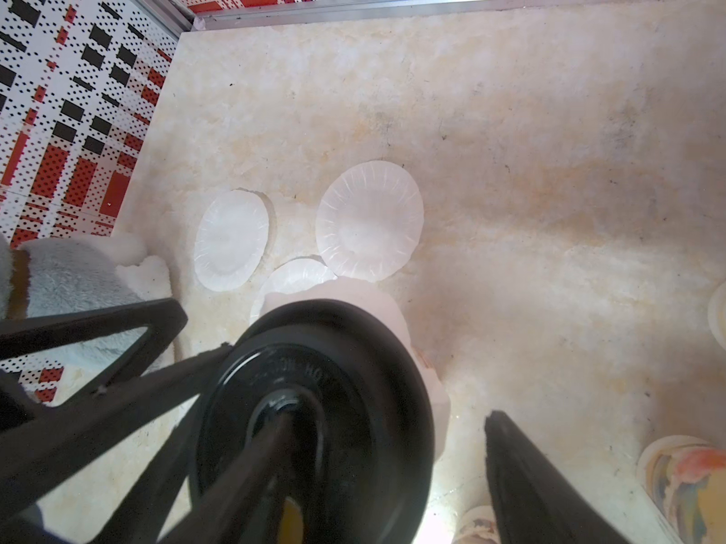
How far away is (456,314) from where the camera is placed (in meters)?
0.262

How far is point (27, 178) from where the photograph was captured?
0.445 metres

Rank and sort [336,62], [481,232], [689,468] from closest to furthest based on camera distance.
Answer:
[689,468]
[481,232]
[336,62]

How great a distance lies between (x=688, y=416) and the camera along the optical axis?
18.9 centimetres

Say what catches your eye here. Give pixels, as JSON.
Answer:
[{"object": "black lid", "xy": [347, 372]}]

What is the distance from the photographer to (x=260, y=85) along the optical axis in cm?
41.0

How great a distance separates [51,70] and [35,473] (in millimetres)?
578

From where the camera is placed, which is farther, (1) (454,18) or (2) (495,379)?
(1) (454,18)

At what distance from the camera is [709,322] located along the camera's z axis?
0.190 meters

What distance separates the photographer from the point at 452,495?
0.242 metres

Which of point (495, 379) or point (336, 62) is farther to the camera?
point (336, 62)

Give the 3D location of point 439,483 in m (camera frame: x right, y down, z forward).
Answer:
(0.064, 0.161, 0.247)

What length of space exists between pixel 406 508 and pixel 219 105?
493mm

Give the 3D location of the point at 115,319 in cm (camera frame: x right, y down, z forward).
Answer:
(-11.0, 2.0, 14.6)

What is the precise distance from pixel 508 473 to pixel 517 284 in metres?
0.196

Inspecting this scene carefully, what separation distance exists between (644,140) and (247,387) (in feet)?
1.033

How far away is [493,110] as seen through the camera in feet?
0.905

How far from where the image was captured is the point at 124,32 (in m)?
0.494
